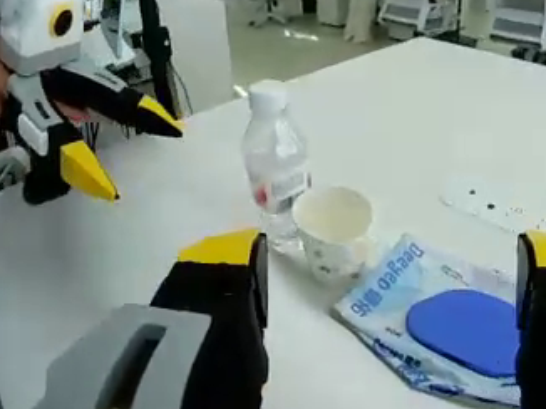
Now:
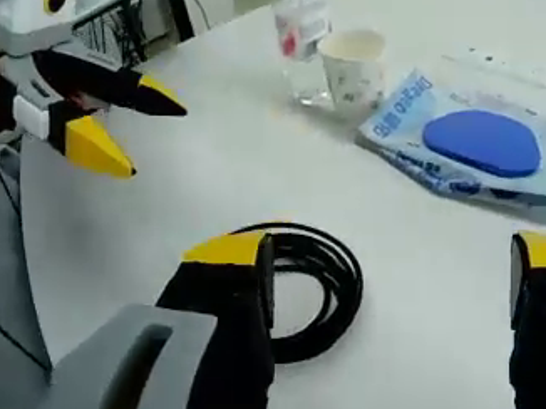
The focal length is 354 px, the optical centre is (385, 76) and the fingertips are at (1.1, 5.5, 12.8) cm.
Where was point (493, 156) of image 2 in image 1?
[481, 355]
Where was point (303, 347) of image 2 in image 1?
out of view
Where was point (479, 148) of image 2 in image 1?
[467, 343]
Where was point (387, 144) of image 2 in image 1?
[365, 328]
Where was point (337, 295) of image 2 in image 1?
out of view
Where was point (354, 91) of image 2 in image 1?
[331, 265]
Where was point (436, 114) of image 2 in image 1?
[423, 294]
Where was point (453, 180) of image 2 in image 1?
[433, 380]
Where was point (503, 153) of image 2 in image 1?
[493, 350]
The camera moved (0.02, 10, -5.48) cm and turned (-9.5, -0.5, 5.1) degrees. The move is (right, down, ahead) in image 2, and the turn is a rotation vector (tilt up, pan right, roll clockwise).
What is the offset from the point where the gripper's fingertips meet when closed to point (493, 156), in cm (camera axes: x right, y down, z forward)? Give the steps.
In image 1: (481, 355)
Lens distortion: too large to triangulate
Depth ≈ 28.1 cm
Right of the camera ≈ 9.0 cm
Down from the camera ≈ 6.7 cm
Offset = (right, down, depth) - fingertips = (9.0, 6.7, 28.1) - (1.1, 5.5, 12.8) = (7.9, 1.2, 15.3) cm
If I closed now, would that point be between the fingertips? no
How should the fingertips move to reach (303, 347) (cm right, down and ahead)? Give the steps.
In image 1: out of view, so can't triangulate
Depth ≈ 15.4 cm
Right of the camera ≈ -4.7 cm
Down from the camera ≈ 15.5 cm
Offset = (right, down, depth) - fingertips = (-4.7, 15.5, 15.4) - (1.1, 5.5, 12.8) = (-5.8, 10.0, 2.6) cm
If I closed now, would that point be between the fingertips? no
